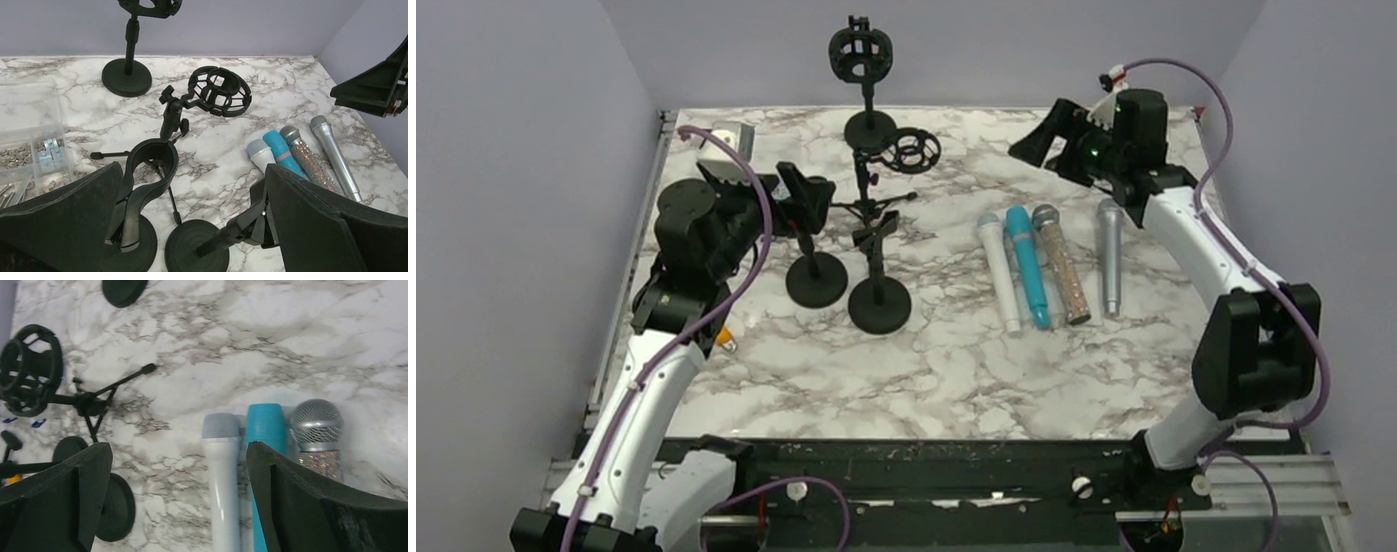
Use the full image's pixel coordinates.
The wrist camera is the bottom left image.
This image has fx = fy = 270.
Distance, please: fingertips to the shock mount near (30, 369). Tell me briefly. Something like 18.6 cm.
